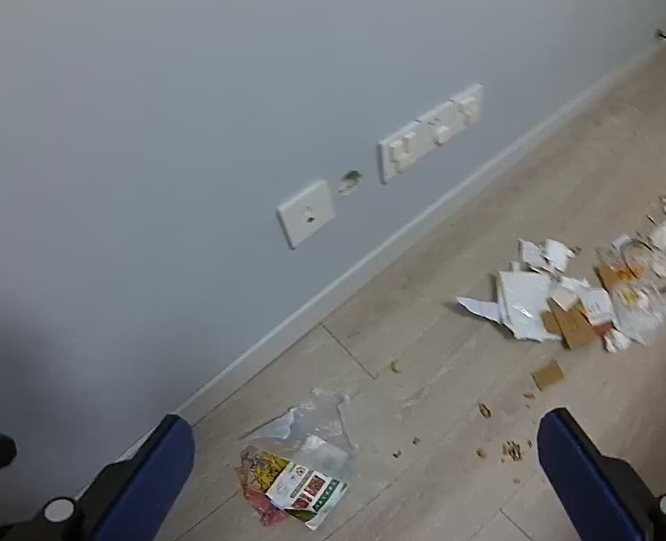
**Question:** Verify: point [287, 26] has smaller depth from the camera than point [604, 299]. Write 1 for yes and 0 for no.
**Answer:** 1

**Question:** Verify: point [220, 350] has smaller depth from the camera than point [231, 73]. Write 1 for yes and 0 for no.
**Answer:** 0

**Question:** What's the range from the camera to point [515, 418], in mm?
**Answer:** ~669 millimetres

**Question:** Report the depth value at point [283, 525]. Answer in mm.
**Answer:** ~635 millimetres

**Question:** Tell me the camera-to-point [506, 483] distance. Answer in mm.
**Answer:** ~610 millimetres

